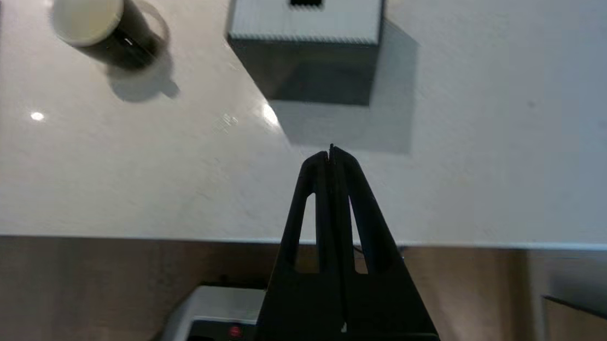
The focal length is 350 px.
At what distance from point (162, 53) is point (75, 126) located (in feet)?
0.512

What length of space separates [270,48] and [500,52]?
0.940 ft

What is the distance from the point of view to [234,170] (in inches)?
17.37

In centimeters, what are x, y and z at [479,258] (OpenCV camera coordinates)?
(56.8, 28.3, 113.7)

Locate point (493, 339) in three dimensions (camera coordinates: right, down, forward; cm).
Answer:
(60.3, 53.4, 111.0)

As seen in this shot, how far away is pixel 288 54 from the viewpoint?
1.057 ft

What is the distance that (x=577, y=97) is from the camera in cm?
40.4

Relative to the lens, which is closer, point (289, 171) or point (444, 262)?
point (289, 171)

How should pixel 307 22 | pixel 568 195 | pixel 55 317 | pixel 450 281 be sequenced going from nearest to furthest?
pixel 307 22 < pixel 568 195 < pixel 450 281 < pixel 55 317

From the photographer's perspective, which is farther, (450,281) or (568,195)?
(450,281)

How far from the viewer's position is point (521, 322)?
1.101 m

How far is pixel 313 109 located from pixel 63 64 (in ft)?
1.201

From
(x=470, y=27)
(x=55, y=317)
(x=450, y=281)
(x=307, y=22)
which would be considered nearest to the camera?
(x=307, y=22)

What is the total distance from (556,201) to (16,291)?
176.4 cm

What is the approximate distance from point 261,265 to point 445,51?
3.249ft

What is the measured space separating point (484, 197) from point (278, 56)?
0.896 feet

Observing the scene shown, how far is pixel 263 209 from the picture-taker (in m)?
0.426

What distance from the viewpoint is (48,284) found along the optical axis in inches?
53.06

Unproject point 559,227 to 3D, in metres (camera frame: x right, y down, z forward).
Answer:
(0.280, 0.062, 0.384)

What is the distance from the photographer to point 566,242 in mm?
381

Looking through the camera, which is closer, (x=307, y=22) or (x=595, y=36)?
(x=307, y=22)

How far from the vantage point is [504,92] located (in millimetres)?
415

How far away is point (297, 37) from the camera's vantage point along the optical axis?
0.964 feet
